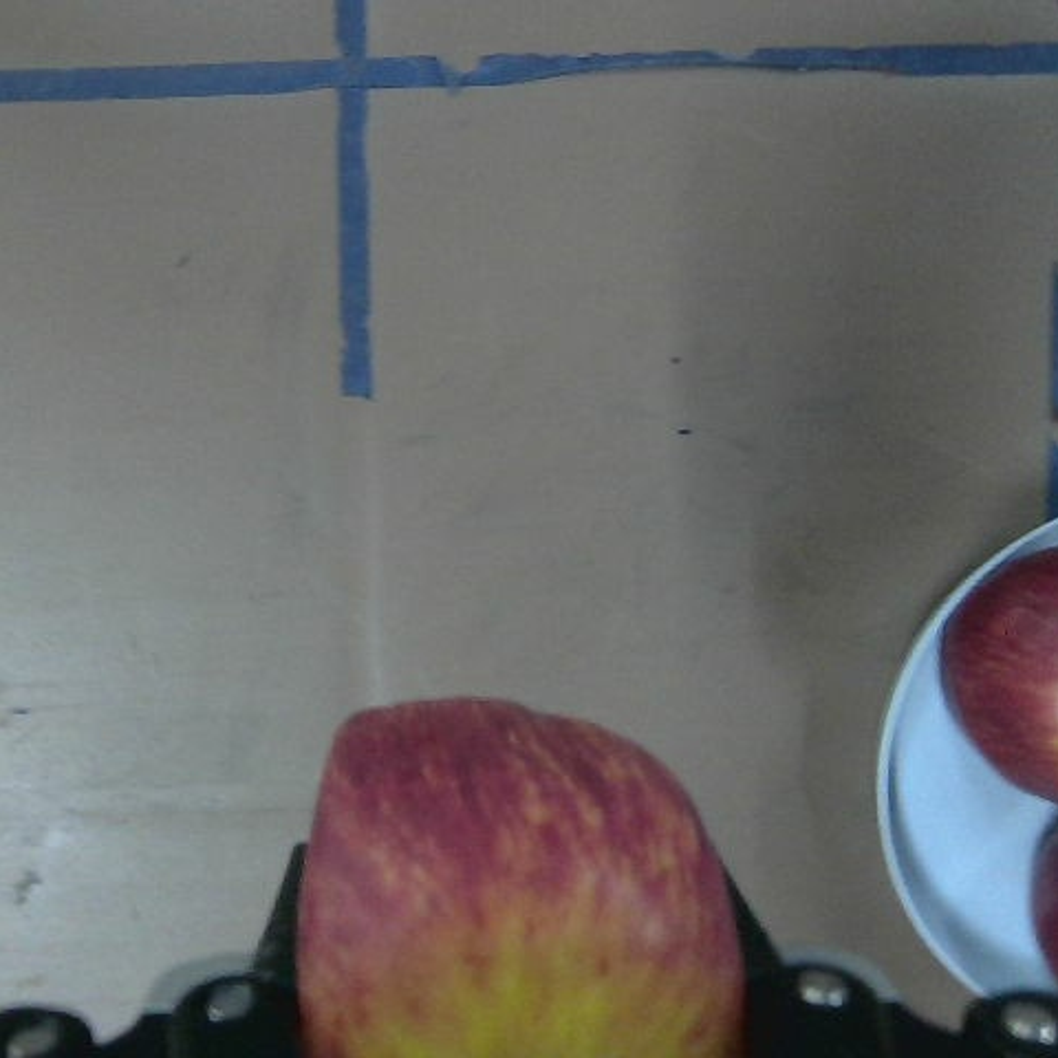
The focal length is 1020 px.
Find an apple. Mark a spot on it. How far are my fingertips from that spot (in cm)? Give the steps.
Where the fingertips would meet: at (501, 905), depth ≈ 16.0 cm
Apple: at (514, 887), depth ≈ 11.3 cm
Forward = object depth − fingertip depth = 11.3 − 16.0 = -4.7 cm
Right of the fingertips ≈ -0.2 cm
Down from the fingertips ≈ -2.0 cm
Total distance = √(forward² + right² + down²) = √((-4.7)² + (-0.2)² + (-2.0)²) = 5.1 cm
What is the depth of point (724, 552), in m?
0.339
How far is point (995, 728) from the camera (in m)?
0.295
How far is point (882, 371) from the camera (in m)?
0.336
